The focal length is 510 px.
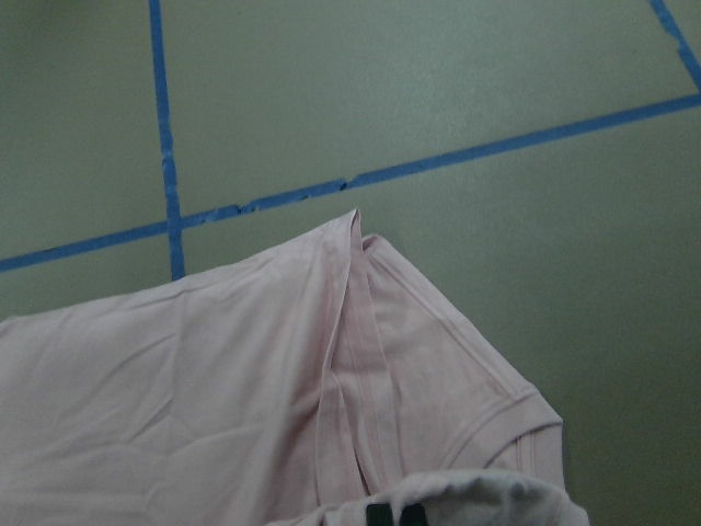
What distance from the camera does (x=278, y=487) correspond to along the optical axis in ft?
0.980

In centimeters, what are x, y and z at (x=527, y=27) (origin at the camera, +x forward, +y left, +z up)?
(39.7, -13.8, 18.3)

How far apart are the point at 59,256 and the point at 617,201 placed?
0.393 metres

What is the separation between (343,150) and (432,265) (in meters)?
0.111

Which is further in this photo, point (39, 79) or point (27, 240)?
point (39, 79)

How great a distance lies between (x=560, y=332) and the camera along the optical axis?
313 millimetres

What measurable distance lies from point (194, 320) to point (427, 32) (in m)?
0.287

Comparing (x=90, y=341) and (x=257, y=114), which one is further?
(x=257, y=114)

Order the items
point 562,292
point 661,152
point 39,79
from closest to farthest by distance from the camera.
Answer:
point 562,292, point 661,152, point 39,79

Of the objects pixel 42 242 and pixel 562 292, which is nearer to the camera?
pixel 562 292

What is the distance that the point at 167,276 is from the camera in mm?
354

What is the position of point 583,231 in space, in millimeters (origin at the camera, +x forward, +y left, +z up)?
(334, -152, 20)

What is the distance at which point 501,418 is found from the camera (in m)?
0.299

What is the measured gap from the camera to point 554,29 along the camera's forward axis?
0.394m

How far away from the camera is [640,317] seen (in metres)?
0.311

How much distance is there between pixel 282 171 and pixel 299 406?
0.554 feet

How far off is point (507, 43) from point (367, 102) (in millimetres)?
120

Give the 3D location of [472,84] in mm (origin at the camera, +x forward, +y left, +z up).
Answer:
(384, -92, 134)

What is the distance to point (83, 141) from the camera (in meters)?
0.405

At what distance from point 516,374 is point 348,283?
0.119m

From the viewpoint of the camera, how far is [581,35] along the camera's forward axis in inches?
15.33

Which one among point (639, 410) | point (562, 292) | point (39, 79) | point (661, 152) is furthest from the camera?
point (39, 79)

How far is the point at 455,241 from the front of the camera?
341 millimetres
